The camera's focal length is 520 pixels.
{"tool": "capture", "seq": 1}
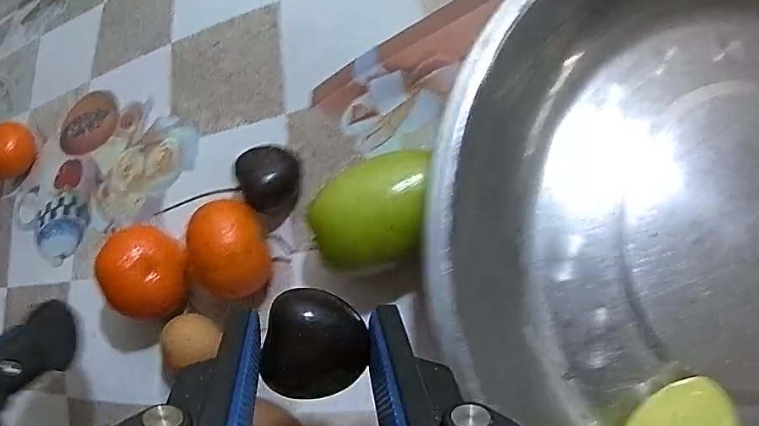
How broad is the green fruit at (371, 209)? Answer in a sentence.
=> The true width of the green fruit at (371, 209) is 1.5 in.
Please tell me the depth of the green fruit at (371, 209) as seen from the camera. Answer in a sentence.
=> The green fruit at (371, 209) appears at a camera distance of 6.2 in.
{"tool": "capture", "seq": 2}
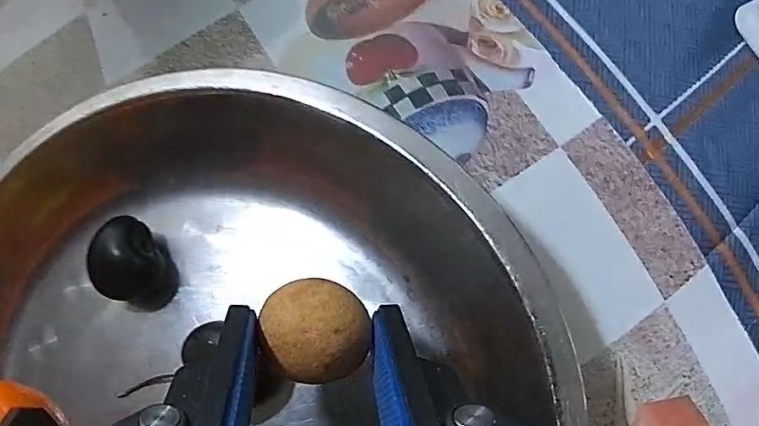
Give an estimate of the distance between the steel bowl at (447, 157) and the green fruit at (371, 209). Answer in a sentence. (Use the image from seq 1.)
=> The actual distance between the steel bowl at (447, 157) and the green fruit at (371, 209) is close to 1.1 in.
